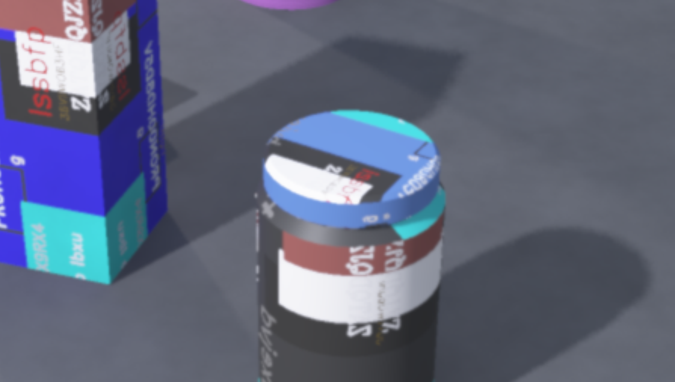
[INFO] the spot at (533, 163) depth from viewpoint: 831 millimetres.
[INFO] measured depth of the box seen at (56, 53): 665 millimetres.
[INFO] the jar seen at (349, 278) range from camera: 572 millimetres.
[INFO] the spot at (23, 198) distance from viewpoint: 715 millimetres.
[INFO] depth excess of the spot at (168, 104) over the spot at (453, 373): 210 millimetres.
